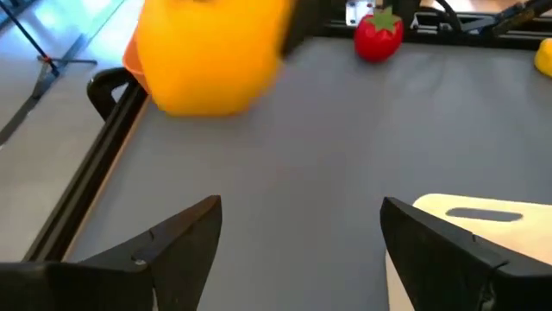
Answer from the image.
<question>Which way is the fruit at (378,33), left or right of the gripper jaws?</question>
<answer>right</answer>
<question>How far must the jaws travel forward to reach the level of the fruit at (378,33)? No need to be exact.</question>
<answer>32 cm</answer>
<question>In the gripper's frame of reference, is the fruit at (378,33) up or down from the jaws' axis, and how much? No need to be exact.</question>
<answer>up 9 cm</answer>
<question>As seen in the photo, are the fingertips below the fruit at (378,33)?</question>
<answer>yes</answer>
